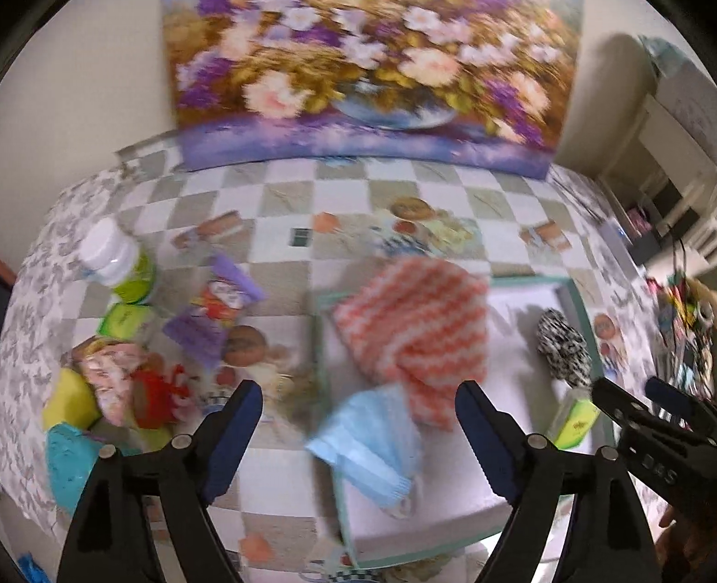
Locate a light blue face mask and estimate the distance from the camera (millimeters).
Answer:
(372, 448), 173 millimeters

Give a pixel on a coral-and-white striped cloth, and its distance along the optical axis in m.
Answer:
(418, 333), 0.215 m

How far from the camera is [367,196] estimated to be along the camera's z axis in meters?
0.333

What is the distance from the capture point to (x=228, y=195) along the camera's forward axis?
329 mm

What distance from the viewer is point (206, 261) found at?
28.3cm

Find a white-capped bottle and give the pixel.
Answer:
(113, 259)

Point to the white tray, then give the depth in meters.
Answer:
[451, 508], 0.182 meters

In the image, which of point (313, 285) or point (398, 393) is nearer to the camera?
point (398, 393)

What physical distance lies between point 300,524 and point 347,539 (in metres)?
0.046

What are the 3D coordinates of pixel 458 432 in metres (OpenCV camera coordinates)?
(0.088, 0.122, 0.215)

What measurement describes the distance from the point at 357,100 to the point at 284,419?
1.227 feet

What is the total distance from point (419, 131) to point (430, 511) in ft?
1.440

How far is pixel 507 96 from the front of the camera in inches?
11.53

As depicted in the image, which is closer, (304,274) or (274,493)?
(274,493)

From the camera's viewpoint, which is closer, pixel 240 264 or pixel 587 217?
pixel 240 264

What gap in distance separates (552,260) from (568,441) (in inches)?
9.06

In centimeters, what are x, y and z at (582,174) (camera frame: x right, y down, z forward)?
(50.7, -27.6, 45.5)

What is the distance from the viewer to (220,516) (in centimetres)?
16.8

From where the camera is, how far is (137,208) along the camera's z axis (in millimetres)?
323

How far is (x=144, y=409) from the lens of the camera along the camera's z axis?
17.8cm

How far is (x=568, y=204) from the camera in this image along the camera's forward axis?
14.44 inches

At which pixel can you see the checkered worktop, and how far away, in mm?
[284, 212], 316 mm

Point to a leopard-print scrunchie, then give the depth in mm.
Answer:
(564, 351), 227 mm
